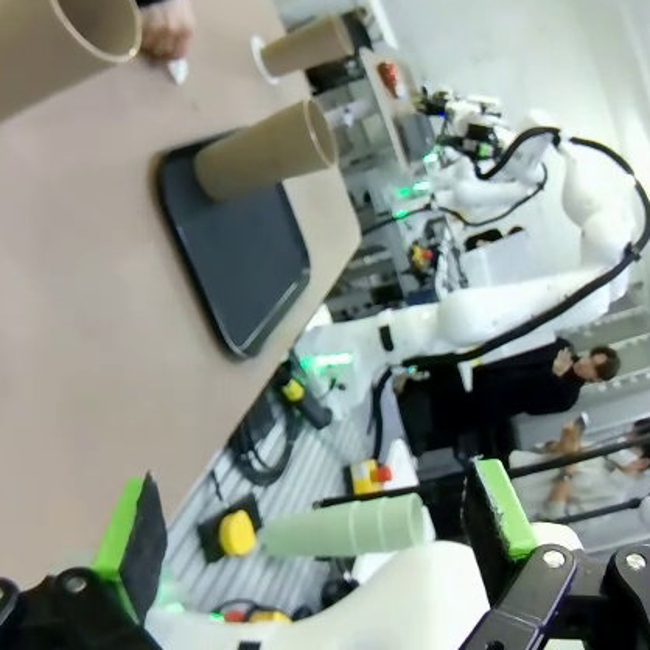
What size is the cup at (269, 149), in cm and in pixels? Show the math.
Real size ≈ 17.4 cm
Endpoints: (196, 174), (330, 129)
Apparent size = √((330 − 196)² + (174 − 129)²) = 141 px
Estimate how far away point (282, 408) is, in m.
1.030
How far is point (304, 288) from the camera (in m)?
0.862
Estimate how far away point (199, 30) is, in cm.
79.9
